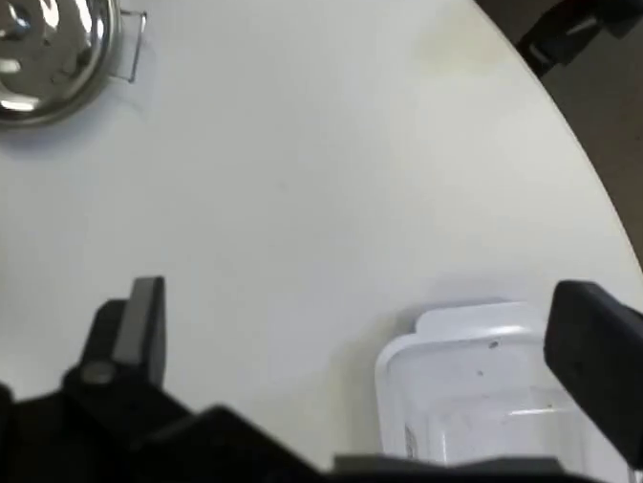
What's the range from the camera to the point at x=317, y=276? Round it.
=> The point at x=317, y=276 sits about 37 centimetres away.
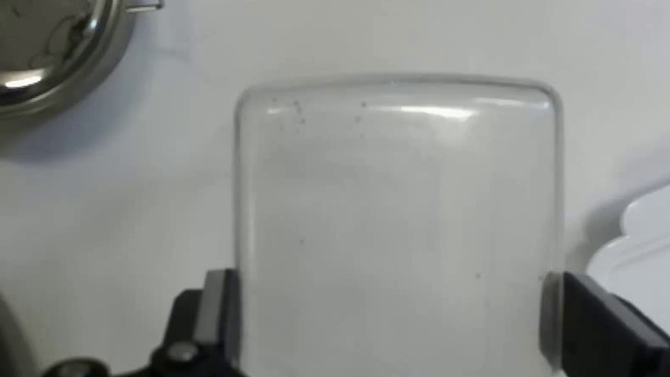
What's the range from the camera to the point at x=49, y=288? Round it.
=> The point at x=49, y=288 sits about 26 centimetres away.
